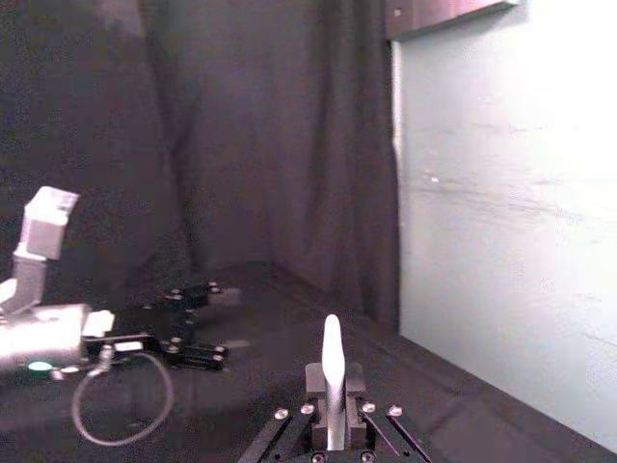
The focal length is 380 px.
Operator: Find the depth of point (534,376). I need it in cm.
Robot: 70.7
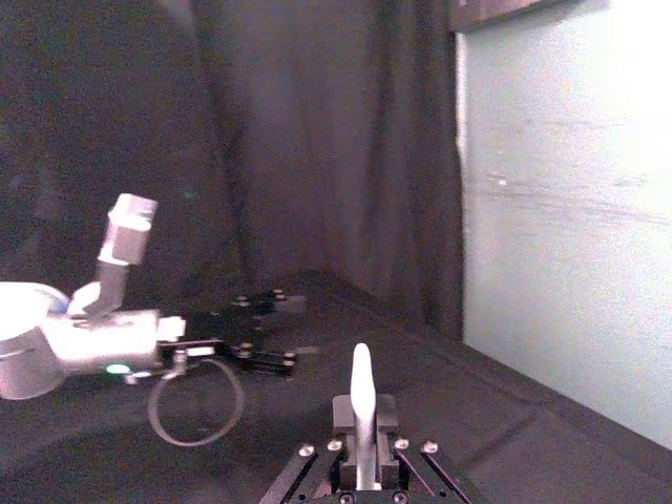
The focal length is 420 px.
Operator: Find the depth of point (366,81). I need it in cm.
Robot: 82.9
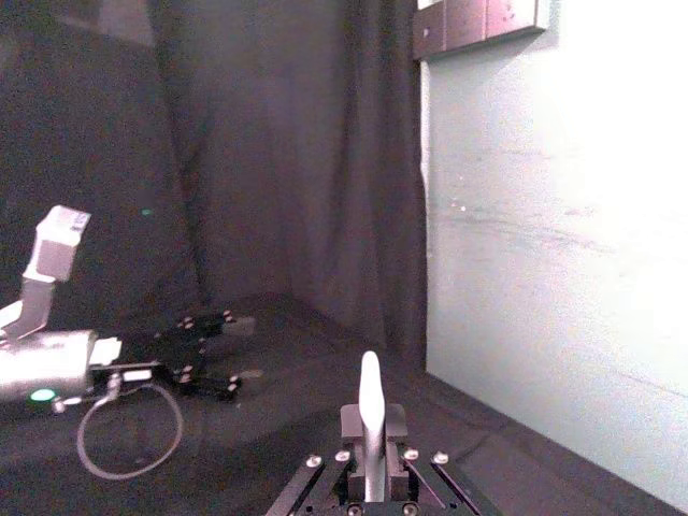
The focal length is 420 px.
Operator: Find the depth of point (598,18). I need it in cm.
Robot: 59.8
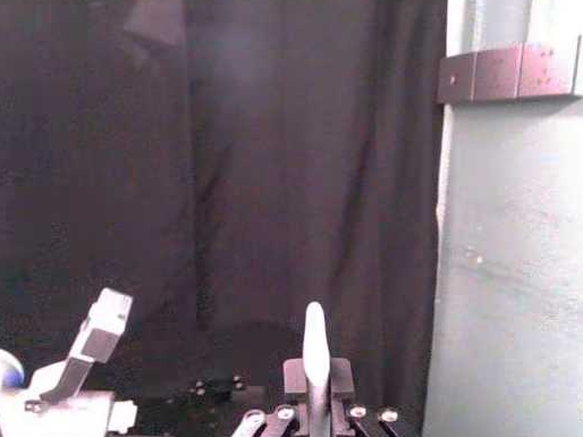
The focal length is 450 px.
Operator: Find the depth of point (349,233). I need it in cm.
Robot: 93.0
